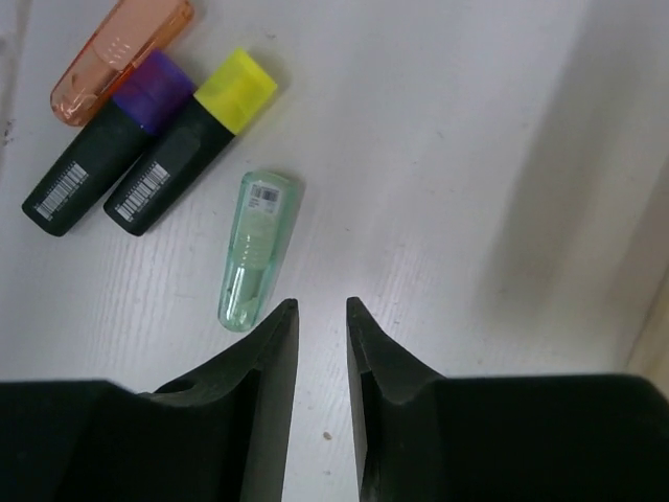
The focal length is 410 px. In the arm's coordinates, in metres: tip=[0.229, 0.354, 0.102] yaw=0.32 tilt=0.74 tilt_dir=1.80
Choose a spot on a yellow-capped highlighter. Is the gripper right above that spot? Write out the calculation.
Yellow-capped highlighter: pixel (224, 105)
Spot straight below the gripper: (316, 270)
Gap right in the image ≈ -0.042 m
Gap up in the image ≈ 0.083 m
Image right, in the arm's axes = (cos(yaw), sin(yaw)) = (cos(0.32), sin(0.32)) = (0.949, 0.315)
Image up, in the arm's axes = (-sin(yaw), cos(yaw)) = (-0.315, 0.949)
Move = gap right × image right + gap up × image up = -0.042 × (0.949, 0.315) + 0.083 × (-0.315, 0.949) = (-0.066, 0.066) m
New position = tip + move = (0.229, 0.354) + (-0.066, 0.066) = (0.163, 0.420) m
Length of the move = √((-0.066)² + 0.066²) = 0.093 m
Lined up (within 0.02 m)? 0.093 ≥ 0.02, so no
